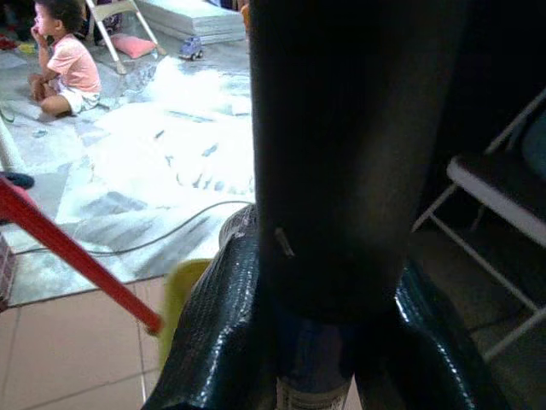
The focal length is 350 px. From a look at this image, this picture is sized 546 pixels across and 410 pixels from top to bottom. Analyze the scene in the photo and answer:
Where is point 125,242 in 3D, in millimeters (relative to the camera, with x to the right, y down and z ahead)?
(-493, 146, 1168)

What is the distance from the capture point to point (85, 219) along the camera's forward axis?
1235 mm

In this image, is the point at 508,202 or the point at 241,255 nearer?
the point at 241,255

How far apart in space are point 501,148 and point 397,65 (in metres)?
1.269

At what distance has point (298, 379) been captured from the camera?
73 millimetres

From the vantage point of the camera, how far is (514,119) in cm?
107.0

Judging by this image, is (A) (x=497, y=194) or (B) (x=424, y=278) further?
(A) (x=497, y=194)

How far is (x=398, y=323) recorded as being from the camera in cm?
6.0

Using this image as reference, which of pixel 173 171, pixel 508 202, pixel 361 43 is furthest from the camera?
pixel 173 171

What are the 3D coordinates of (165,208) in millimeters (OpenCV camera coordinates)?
(-407, 38, 1318)

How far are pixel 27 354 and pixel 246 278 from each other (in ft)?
3.493

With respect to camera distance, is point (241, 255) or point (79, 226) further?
point (79, 226)

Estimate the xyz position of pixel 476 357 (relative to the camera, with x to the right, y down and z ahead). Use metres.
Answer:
(0.033, 0.026, 0.056)

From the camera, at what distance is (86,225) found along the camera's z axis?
1210 millimetres

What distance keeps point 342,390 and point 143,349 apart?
0.957 metres

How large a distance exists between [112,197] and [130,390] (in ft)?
2.443

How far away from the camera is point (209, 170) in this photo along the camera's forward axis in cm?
153.9

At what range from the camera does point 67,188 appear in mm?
1355

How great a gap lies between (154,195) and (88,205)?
239mm

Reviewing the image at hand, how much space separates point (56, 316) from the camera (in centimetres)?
93.8

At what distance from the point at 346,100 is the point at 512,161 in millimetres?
1164

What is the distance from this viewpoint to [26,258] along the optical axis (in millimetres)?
1072

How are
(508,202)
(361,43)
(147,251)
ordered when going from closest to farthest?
(361,43), (508,202), (147,251)
